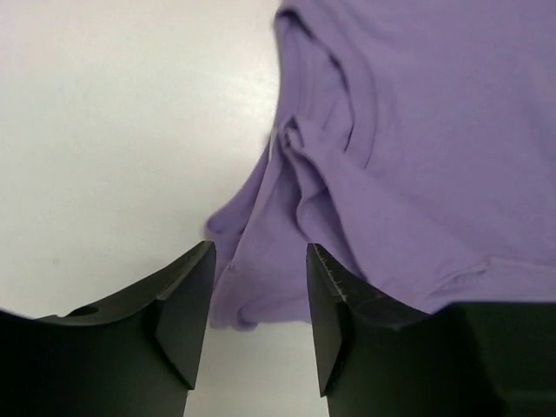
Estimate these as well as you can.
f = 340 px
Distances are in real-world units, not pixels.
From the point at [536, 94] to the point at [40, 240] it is 0.415 m.
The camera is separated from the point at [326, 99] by 0.266 m.
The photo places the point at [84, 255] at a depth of 0.261 m.
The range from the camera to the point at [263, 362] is 0.280 m.
